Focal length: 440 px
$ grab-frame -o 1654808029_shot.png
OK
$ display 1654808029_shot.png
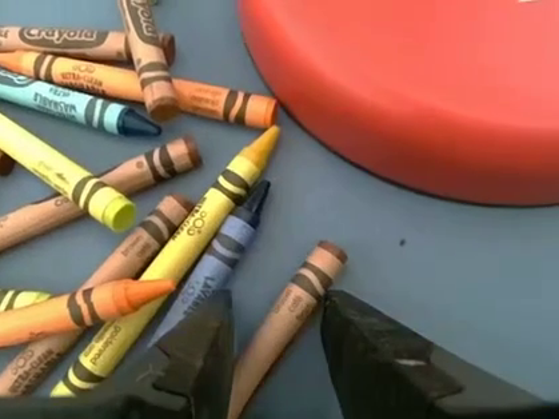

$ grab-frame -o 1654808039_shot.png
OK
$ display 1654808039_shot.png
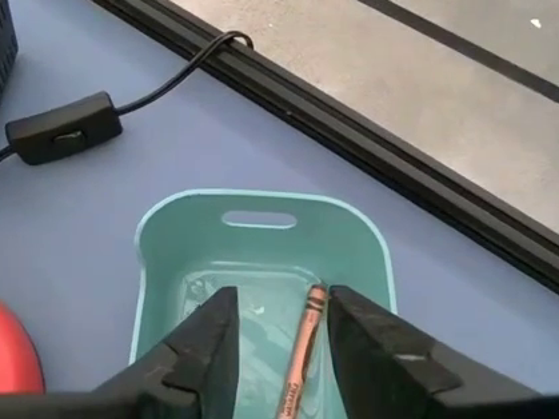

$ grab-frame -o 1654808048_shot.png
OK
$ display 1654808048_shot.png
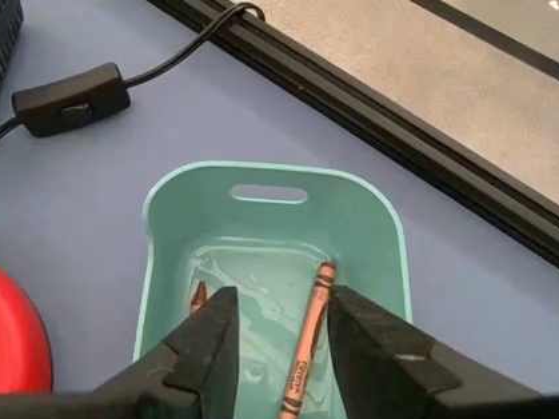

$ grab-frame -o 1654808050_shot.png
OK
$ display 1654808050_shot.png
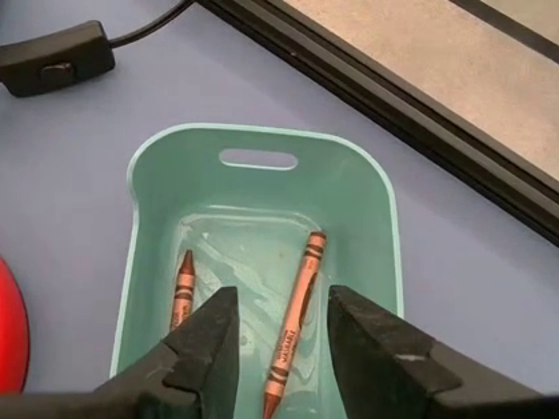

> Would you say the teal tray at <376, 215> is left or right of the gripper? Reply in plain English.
Pretty sure it's right.
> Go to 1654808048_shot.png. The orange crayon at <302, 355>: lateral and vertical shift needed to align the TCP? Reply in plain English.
Correction is 1.6cm to the right and 6.6cm down.
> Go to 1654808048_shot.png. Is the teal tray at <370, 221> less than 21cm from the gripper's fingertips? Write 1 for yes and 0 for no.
1
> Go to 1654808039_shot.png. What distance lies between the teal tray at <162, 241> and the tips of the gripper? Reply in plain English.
9.8cm.
